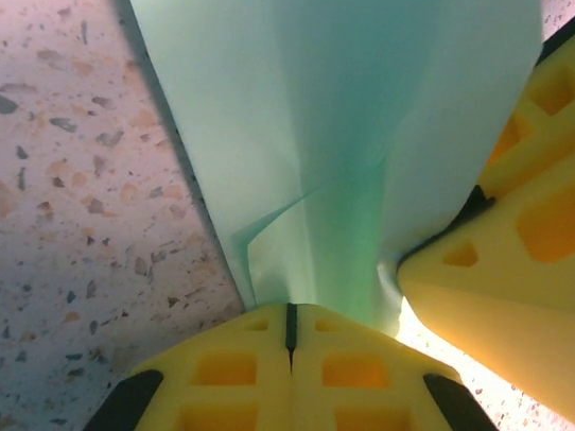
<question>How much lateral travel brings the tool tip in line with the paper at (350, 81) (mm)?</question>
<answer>right 13 millimeters</answer>
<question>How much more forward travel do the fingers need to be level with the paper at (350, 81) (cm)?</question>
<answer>roughly 2.6 centimeters</answer>
